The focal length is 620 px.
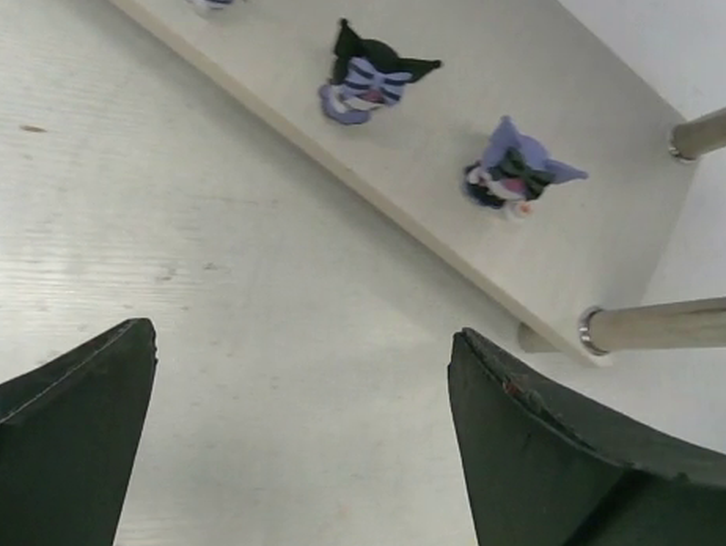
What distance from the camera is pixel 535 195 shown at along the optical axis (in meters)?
0.330

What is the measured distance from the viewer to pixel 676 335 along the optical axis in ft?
1.089

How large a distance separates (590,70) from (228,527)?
0.371 m

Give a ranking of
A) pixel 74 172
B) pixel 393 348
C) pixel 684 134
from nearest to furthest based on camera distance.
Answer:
pixel 74 172 → pixel 393 348 → pixel 684 134

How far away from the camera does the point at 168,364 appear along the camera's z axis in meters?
0.350

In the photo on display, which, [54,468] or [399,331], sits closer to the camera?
[54,468]

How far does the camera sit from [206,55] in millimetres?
318

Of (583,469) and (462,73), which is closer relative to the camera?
(583,469)

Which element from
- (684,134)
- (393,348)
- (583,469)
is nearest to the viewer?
(583,469)

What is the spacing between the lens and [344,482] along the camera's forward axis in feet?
1.250

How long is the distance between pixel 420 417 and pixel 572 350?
10.4 centimetres

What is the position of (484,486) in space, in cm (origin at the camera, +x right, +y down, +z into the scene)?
(2.3, 4.0, 11.8)

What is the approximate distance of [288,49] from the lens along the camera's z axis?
33.8 cm

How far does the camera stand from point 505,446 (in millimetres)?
105

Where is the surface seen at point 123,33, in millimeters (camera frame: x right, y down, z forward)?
(-147, -147, 366)

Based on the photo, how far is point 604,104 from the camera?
1.392 feet

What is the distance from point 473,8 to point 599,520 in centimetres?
37.9

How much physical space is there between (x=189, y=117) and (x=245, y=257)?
94 mm

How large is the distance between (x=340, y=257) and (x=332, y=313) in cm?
3.7

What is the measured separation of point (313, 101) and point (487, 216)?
0.123 m

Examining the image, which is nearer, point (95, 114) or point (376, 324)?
point (95, 114)

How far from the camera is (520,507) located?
0.318ft

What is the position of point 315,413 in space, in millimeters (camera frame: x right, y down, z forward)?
(-30, 86, 380)
